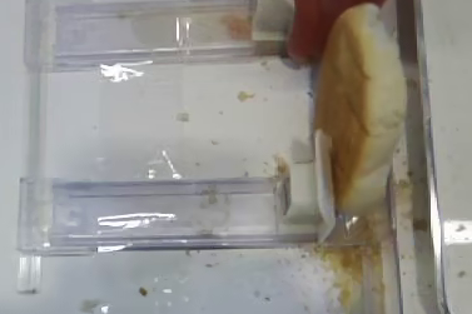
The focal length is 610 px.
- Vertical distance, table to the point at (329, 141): 4.6 cm.
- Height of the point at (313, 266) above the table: 0.0 cm.
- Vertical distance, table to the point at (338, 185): 4.5 cm.
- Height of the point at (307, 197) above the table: 4.4 cm.
